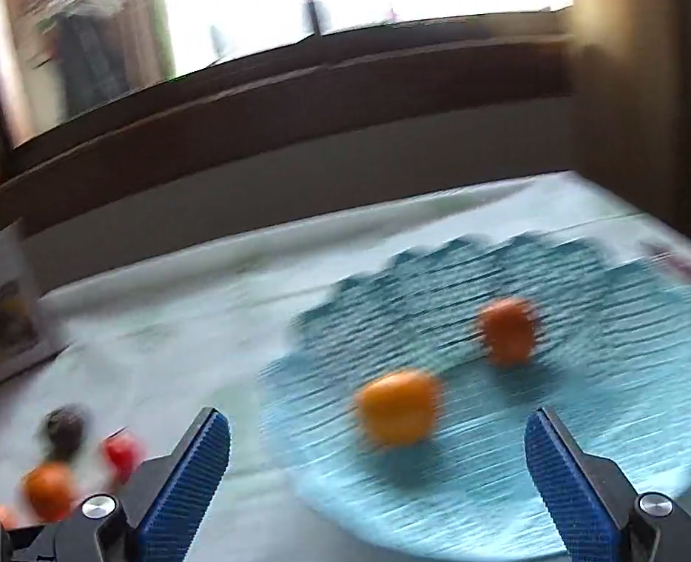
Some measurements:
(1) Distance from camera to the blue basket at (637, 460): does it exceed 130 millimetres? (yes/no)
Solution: yes
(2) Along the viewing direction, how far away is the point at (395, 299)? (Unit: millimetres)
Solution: 284 millimetres
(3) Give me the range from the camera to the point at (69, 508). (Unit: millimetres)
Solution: 211 millimetres
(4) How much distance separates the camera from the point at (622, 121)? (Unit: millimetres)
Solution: 688 millimetres
